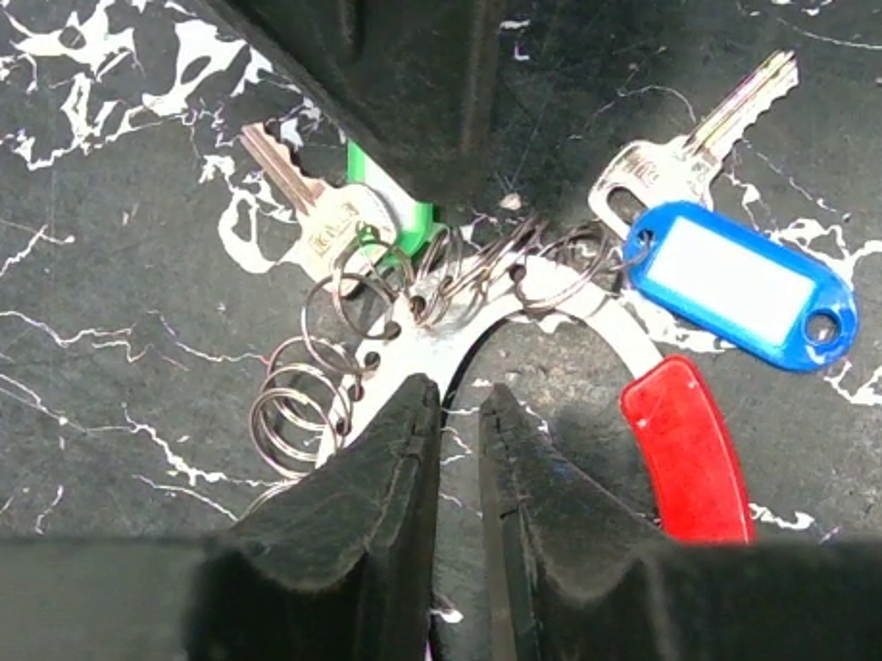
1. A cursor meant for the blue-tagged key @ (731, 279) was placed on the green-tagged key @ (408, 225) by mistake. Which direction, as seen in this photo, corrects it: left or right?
right
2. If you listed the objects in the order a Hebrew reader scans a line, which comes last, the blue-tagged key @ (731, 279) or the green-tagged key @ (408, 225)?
the green-tagged key
